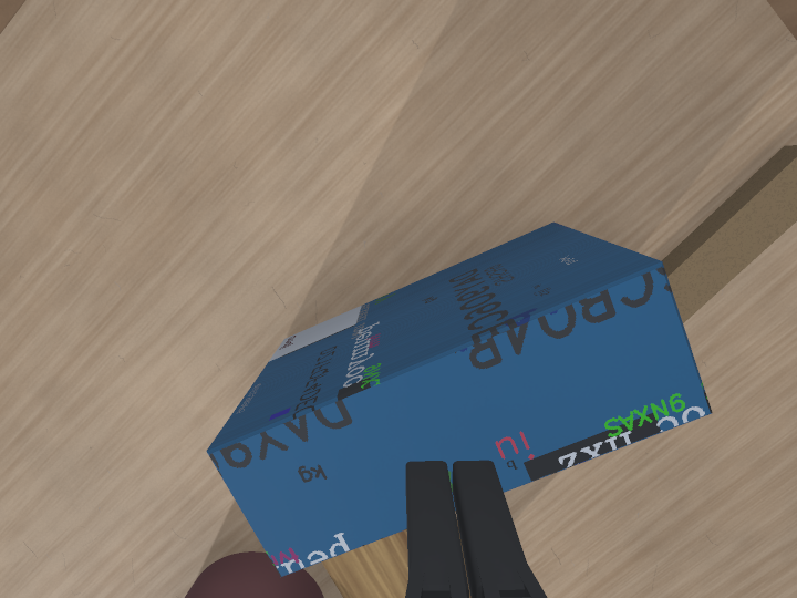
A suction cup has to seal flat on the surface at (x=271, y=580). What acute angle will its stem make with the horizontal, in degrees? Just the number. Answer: 6
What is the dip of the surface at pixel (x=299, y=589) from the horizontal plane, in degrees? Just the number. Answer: 84
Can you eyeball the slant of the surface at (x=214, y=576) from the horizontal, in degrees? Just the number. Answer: 84
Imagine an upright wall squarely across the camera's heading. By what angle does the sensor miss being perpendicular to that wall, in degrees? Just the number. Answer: 14
